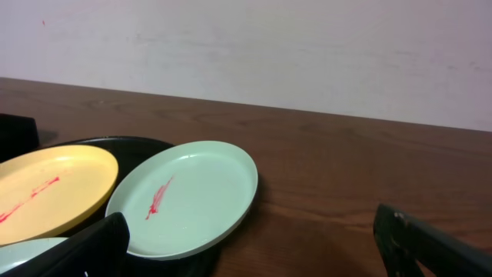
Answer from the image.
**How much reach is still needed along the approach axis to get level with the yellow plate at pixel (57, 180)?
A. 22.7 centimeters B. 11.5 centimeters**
A

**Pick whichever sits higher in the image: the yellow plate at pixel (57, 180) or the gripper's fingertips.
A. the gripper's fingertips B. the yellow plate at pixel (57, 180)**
B

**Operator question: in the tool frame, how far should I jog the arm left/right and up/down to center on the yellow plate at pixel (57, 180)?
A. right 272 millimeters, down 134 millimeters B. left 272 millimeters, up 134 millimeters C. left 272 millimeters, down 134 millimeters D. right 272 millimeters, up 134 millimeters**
C

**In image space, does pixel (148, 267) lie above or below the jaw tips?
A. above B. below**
B

